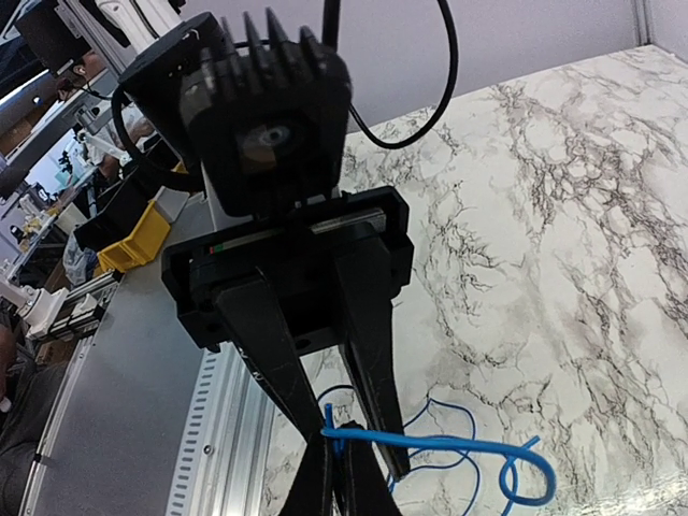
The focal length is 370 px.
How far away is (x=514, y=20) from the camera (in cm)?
53.1

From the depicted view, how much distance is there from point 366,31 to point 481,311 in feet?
1.76

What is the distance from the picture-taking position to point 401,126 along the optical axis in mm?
605

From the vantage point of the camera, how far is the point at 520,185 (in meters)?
0.39

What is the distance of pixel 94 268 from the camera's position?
4.162 ft

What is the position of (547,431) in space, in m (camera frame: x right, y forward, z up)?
(0.153, 0.216, -0.126)

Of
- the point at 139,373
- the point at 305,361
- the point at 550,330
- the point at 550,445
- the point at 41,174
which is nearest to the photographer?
the point at 550,445

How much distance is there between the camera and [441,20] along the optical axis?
556mm

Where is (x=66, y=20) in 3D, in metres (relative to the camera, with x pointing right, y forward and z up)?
(-0.582, 0.541, 0.507)

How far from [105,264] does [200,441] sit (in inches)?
22.15

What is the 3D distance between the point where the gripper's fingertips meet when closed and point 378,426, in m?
0.02

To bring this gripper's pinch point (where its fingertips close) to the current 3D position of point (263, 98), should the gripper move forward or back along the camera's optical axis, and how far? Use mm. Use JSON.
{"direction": "back", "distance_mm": 24}

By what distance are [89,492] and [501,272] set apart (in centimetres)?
59.1

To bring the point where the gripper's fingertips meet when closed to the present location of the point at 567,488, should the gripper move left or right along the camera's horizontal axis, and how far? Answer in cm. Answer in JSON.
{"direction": "right", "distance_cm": 15.5}

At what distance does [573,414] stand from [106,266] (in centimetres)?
87.5

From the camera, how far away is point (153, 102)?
0.14 m

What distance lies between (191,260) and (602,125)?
509mm

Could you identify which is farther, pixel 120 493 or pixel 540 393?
pixel 120 493

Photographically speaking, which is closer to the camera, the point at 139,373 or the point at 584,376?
the point at 584,376

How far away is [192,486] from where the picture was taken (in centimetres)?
31.7

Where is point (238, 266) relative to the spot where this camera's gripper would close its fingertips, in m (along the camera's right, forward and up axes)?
(-0.035, 0.034, 0.048)

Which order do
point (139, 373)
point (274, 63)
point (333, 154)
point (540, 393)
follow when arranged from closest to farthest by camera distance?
point (274, 63) → point (333, 154) → point (540, 393) → point (139, 373)

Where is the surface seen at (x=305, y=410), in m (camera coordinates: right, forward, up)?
(-0.009, 0.109, -0.048)

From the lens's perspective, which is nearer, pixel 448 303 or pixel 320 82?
pixel 320 82

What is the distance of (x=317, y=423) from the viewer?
108 millimetres

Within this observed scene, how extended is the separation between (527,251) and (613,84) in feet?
1.22

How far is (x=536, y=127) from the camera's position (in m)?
0.44
